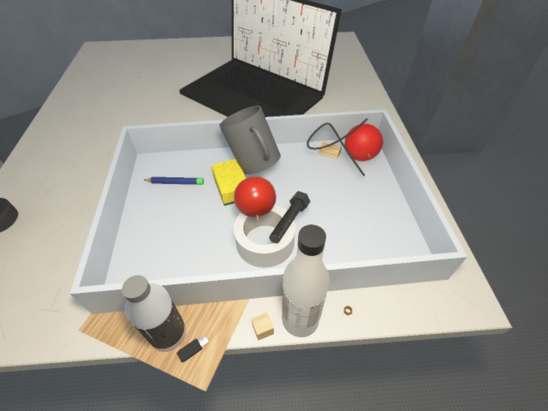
Operator: How much distance lies between the bolt located at (289,215) and the block located at (330,151), point to point? Use millimeters. Return JSON.
Robot: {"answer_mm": 252}
Operator: Say the depth of the sponge located at (227,179). Use millimeters. Return JSON.
Robot: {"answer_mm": 673}
Operator: Could you check if the mug located at (248,140) is closer to the camera than 300 mm? Return JSON.
Robot: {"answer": false}
Operator: Work out how far the bolt located at (289,215) is from the camera's viewpoint. Use millimeters. Return JSON.
Robot: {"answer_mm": 576}
Operator: How far back from the lens is the spot at pixel (136,77)? Use millimeters. Return JSON.
Robot: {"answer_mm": 1020}
Operator: What's the depth of the block located at (330,151) in this frame? Use millimeters. Return JSON.
Robot: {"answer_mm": 757}
Operator: camera to the spot at pixel (454,243) distance pls
Use millimeters. Return JSON.
Robot: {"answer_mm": 531}
Operator: Estimate, in the real 3D scene, the distance from the sponge located at (227,179) to the spot at pixel (323,223). Use millimeters. Return JSON.
Robot: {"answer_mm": 212}
